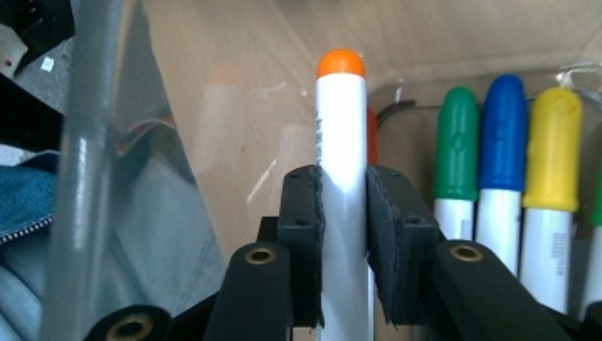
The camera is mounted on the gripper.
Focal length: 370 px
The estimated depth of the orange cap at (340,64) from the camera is 108 millimetres.
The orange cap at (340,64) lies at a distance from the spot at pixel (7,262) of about 243 millimetres.
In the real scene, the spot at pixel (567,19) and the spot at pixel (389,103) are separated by 84 millimetres, point to point.
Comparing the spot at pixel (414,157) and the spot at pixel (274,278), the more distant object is the spot at pixel (414,157).
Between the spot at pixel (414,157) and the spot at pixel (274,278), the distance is 119 millimetres.
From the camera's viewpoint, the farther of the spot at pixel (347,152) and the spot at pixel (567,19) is the spot at pixel (567,19).
